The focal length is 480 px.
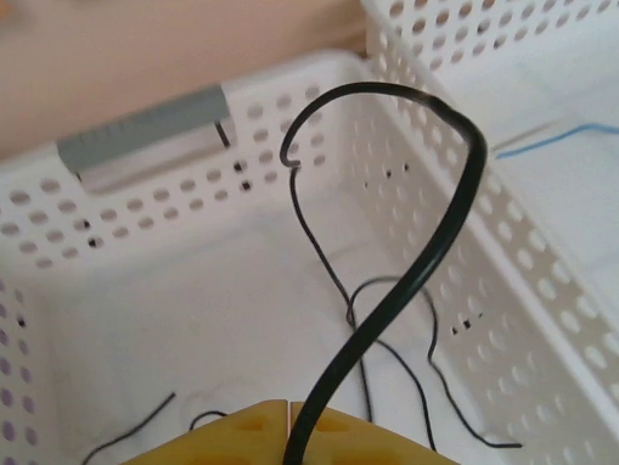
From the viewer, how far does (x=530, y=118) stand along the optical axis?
1.000 ft

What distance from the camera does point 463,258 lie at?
19.2 centimetres

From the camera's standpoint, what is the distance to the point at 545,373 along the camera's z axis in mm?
162

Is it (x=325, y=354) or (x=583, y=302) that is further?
(x=325, y=354)

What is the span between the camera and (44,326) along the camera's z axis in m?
0.245

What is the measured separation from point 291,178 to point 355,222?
0.142ft

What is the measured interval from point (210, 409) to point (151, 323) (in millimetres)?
57

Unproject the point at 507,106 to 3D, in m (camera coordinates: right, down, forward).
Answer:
(0.123, -0.078, 0.311)

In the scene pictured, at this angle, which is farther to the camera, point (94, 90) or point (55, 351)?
point (94, 90)

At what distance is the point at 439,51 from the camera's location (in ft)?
0.970

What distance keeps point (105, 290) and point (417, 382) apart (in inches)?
6.74

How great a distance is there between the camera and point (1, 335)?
0.212 metres

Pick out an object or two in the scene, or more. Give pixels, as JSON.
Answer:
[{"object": "black cable", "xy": [445, 231]}]

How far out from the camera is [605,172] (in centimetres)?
28.1

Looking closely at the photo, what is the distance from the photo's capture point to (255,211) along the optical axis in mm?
276

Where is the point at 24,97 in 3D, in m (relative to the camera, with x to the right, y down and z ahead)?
(-0.166, -0.079, 0.272)

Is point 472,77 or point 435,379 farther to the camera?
point 472,77

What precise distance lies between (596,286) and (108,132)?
0.809 ft
